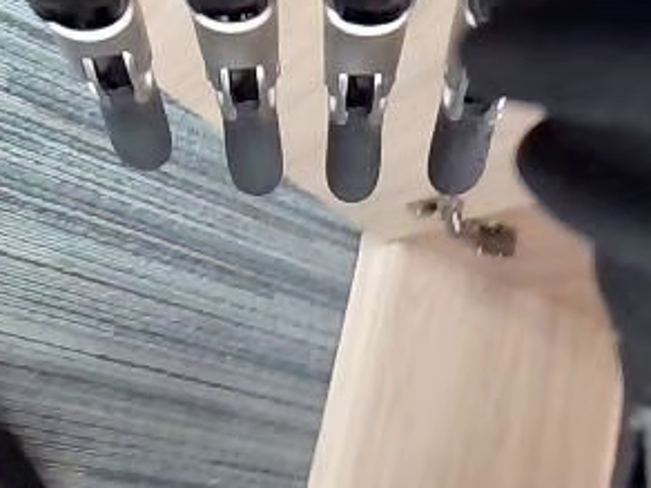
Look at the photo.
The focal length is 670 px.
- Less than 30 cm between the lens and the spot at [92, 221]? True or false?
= false
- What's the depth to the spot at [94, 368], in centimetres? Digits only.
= 57.4
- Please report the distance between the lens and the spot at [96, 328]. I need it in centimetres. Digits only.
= 57.9
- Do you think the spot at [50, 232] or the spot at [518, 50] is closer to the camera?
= spot at [518, 50]
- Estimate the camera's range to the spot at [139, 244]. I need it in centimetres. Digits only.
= 60.7
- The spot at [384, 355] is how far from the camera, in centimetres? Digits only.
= 63.7
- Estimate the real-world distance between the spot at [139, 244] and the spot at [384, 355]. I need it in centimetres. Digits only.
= 25.0
